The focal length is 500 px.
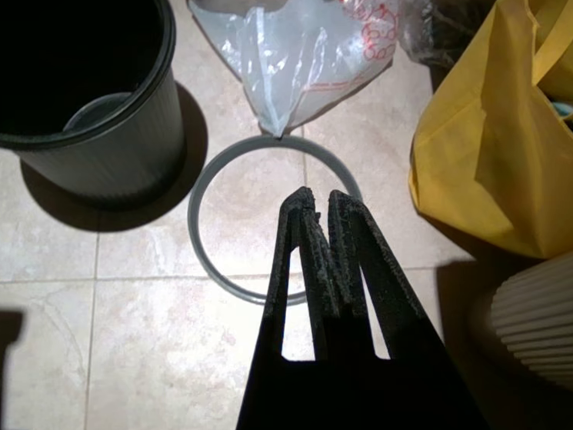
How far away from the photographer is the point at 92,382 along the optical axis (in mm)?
635

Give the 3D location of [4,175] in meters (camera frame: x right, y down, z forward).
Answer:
(-0.412, -0.057, 0.725)

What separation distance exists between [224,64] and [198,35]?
72 millimetres

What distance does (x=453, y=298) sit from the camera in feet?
2.244

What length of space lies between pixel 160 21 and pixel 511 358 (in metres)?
0.582

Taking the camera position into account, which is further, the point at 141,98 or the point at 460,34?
the point at 460,34

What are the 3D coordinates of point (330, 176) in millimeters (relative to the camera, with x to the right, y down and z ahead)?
(65, -57, 739)

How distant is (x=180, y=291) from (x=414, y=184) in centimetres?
36.7

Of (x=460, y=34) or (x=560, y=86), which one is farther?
(x=460, y=34)

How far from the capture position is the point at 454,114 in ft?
2.019

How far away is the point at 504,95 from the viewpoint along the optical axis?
1.657 feet

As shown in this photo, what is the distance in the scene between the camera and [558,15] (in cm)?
49.8

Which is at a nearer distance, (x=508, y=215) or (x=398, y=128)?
(x=508, y=215)

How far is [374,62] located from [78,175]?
45.7 cm

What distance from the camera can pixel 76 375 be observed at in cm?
63.7

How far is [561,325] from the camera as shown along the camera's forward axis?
0.476m

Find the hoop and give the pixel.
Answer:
(191, 220)

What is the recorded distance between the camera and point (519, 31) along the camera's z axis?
45.2 cm
